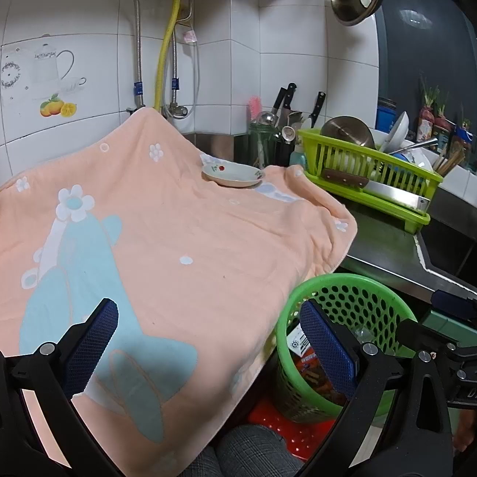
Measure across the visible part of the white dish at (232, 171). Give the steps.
Real size ≈ 17.7 cm
Opposite edges: (202, 171), (262, 178)
Size in the image = √((262 − 202)² + (178 − 171)²) = 60 px
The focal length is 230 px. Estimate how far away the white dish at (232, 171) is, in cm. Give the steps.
Depth = focal length × real size ÷ size in the image = 230 × 17.7 ÷ 60 = 67.8 cm
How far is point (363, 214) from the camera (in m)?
0.50
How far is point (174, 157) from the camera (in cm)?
57.6
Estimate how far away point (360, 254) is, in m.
0.36
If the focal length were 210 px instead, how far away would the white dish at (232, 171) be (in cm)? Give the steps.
Depth = focal length × real size ÷ size in the image = 210 × 17.7 ÷ 60 = 62.0 cm
